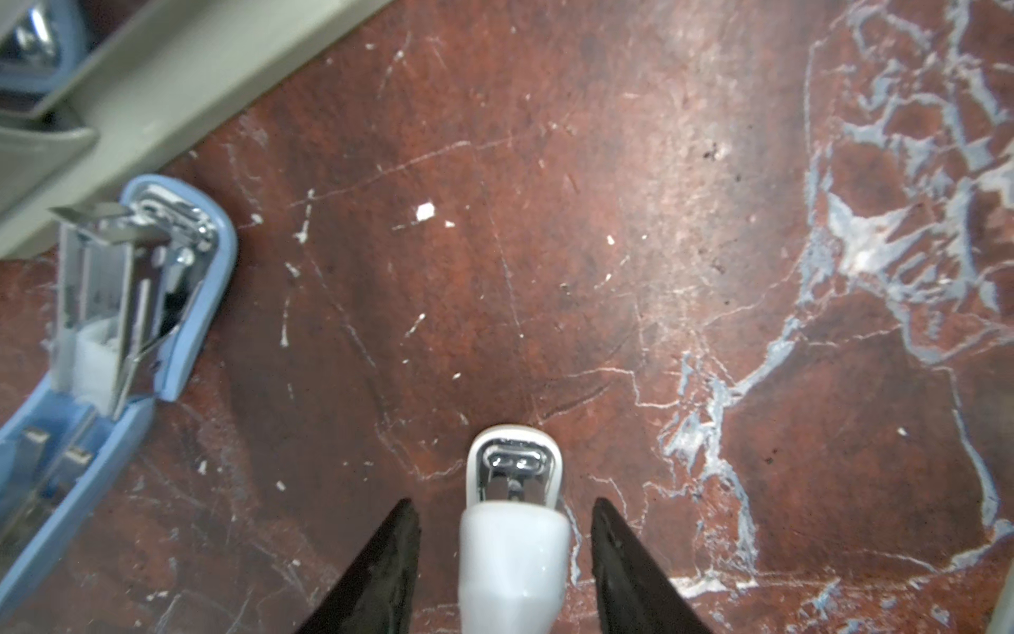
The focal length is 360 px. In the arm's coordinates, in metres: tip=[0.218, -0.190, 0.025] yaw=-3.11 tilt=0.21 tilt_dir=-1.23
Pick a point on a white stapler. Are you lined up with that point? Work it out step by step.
White stapler: pixel (513, 553)
Where the gripper would land: (502, 521)
Offset right in the picture ~ 0.003 m
Offset up in the picture ~ 0.008 m, after correcting for the viewing angle (in raw pixels, the point is below the landing spot)
Picture right, in the arm's axes = (cos(yaw), sin(yaw)) = (cos(-3.11), sin(-3.11)) = (-1.000, -0.032)
Picture up, in the arm's axes = (-sin(yaw), cos(yaw)) = (0.032, -1.000)
Move = offset right * picture right + offset up * picture up = 0.003 * (-1.000, -0.032) + 0.008 * (0.032, -1.000) = (-0.003, -0.008) m
Goal = tip + move = (0.218, -0.190) + (-0.003, -0.008) = (0.215, -0.198) m
Distance to move = sqrt((-0.003)**2 + (-0.008)**2) = 0.009 m
Lined up (within 0.02 m)? 0.009 < 0.02, so yes
